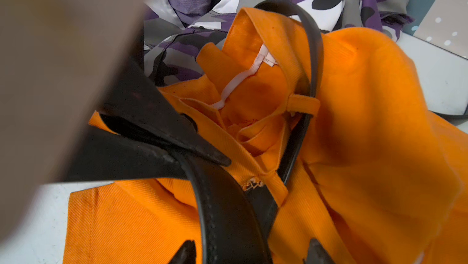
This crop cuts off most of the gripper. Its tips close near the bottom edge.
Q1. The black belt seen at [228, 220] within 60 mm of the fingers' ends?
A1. yes

